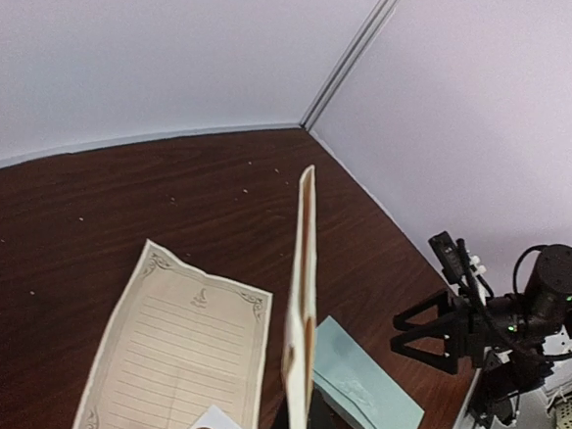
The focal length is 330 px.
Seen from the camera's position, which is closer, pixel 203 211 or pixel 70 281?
pixel 70 281

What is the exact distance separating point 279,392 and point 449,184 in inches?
23.05

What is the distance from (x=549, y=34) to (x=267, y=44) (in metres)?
0.59

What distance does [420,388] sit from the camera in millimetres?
444

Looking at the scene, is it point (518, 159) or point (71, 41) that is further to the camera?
point (518, 159)

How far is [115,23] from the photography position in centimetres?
36.6

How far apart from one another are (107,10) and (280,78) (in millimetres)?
423

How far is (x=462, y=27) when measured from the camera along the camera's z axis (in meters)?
0.58

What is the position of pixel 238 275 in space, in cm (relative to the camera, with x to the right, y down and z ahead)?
(-6.5, 8.3, 44.2)

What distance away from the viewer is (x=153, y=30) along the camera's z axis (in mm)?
418

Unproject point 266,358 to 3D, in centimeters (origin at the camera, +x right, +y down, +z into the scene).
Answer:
(-2.4, 17.4, 37.4)

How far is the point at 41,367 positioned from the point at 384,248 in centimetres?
61.3

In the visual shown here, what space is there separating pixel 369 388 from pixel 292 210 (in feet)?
1.08

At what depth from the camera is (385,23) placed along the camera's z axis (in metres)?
0.70

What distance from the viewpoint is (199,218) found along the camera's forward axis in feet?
1.57

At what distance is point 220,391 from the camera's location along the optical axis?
321 millimetres

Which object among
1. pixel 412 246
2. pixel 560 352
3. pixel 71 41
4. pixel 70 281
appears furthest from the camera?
pixel 412 246

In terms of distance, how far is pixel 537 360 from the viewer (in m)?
0.39

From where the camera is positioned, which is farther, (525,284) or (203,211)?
(525,284)

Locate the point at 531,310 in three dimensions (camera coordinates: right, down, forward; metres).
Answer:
(0.255, 0.097, 0.267)

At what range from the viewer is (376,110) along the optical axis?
0.78m

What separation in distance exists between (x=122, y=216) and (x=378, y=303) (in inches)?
16.82

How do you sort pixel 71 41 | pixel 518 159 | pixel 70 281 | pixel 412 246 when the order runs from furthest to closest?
pixel 412 246
pixel 518 159
pixel 71 41
pixel 70 281
